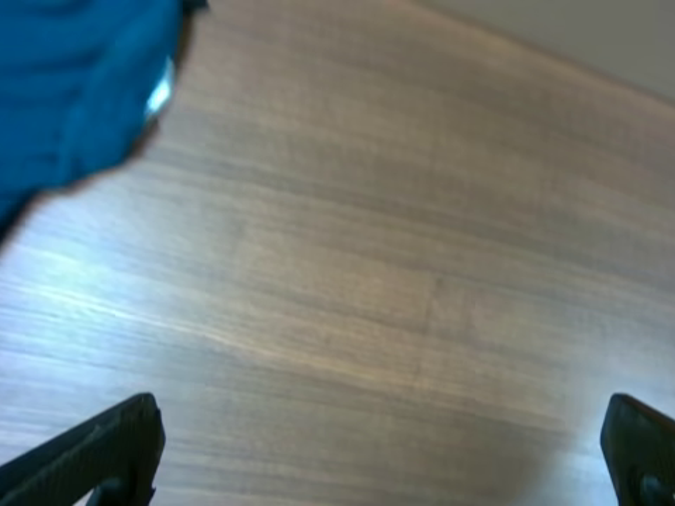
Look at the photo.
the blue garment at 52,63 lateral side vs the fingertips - left
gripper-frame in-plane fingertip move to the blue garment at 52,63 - 236 millimetres to the left and 52 millimetres up
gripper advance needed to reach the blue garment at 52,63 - 275 millimetres
